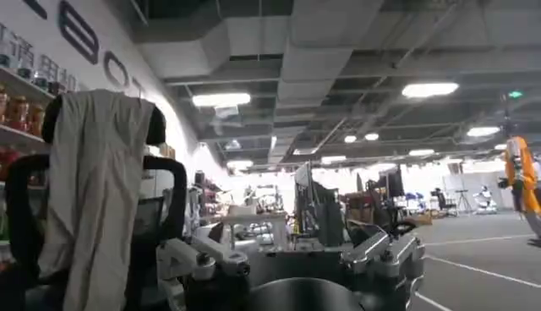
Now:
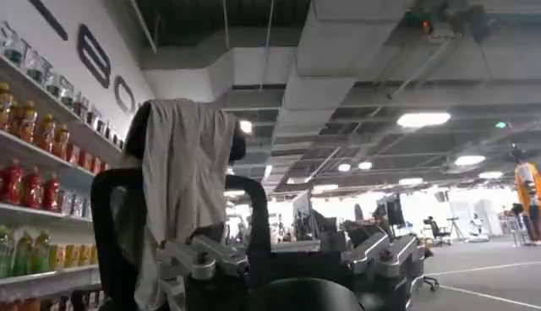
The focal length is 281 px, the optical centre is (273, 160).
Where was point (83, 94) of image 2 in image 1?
[68, 72]
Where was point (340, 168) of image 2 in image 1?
[346, 139]
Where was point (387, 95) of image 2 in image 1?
[391, 64]
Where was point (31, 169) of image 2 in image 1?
[7, 147]
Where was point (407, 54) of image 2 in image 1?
[410, 20]
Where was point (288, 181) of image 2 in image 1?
[294, 152]
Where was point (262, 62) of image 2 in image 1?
[257, 32]
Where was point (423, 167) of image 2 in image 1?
[434, 138]
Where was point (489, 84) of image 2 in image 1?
[504, 50]
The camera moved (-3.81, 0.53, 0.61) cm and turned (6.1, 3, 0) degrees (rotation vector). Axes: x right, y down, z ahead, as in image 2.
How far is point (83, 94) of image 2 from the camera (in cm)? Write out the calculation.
Match in image 1: (68, 72)
Lens distortion: small
With the camera's turn undone = (68, 72) rotated by (-6.1, -3, 0) degrees = (51, 101)
Shift in x = 51 − 83 = -32 px
Pixels from centre = 51 − 273 = -222 px
Depth = (focal length × move right − pixels from centre × move ahead) ÷ shift = (281 × (-3.81) − (-222) × 0.61) ÷ (-32) = (-1070.61 − (-135.42)) ÷ (-32) = -935.19 ÷ (-32) = 29.2 cm
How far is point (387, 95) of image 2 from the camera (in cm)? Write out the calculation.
Match in image 1: (391, 64)
Lens distortion: small
With the camera's turn undone = (391, 64) rotated by (-6.1, -3, 0) degrees = (371, 98)
Shift in x = 371 − 387 = -16 px
Pixels from centre = 371 − 273 = 98 px
Depth = (focal length × move right − pixels from centre × move ahead) ÷ shift = (281 × (-3.81) − 98 × 0.61) ÷ (-16) = (-1070.61 − 59.78) ÷ (-16) = -1130.39 ÷ (-16) = 70.6 cm
